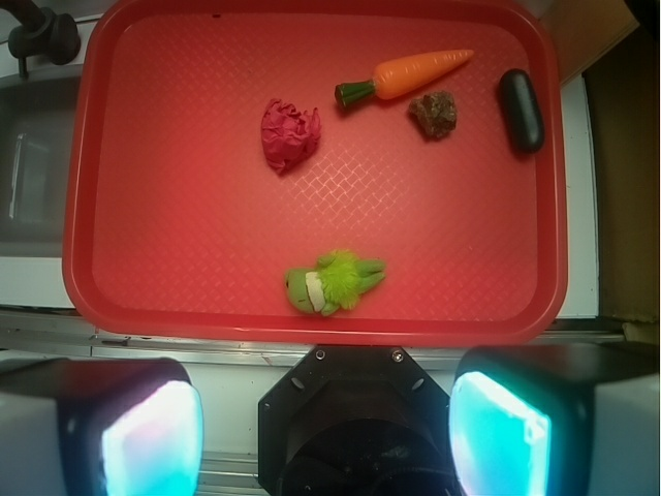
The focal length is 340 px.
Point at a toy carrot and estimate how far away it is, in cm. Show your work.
Pixel: (398, 76)
Edges: (399, 59), (409, 90)
Apparent size = √((409 - 399)² + (90 - 59)²) = 33 px
Actual size ≈ 2.6 cm
Depth = focal length × actual size / apparent size = 340 × 2.6 / 33 = 26.8 cm
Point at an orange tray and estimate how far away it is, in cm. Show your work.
Pixel: (187, 231)
Edges: (70, 173), (563, 173)
Apparent size = 563 - 70 = 493 px
Actual size ≈ 41.3 cm
Depth = focal length × actual size / apparent size = 340 × 41.3 / 493 = 28.5 cm
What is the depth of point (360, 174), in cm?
28.6
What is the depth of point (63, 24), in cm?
28.3
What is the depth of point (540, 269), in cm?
27.7
